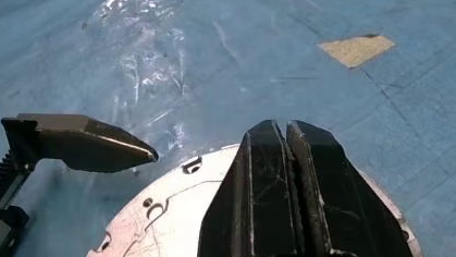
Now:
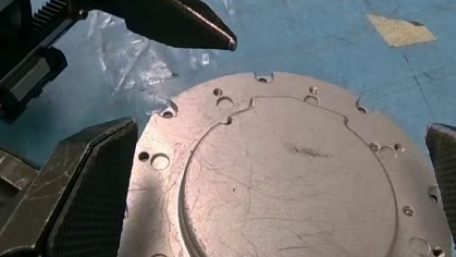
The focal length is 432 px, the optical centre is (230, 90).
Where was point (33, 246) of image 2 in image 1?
on the gripper
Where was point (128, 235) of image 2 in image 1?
out of view
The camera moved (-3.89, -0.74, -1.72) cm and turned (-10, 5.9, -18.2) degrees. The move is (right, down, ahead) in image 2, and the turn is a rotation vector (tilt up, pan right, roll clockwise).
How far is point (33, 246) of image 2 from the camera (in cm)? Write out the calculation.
Same point in image 1: it moves with the camera, so can't triangulate
Depth by eye: about 5.9 cm
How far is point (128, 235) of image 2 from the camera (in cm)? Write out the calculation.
Same point in image 1: out of view, so can't triangulate
Depth by eye: about 9.9 cm
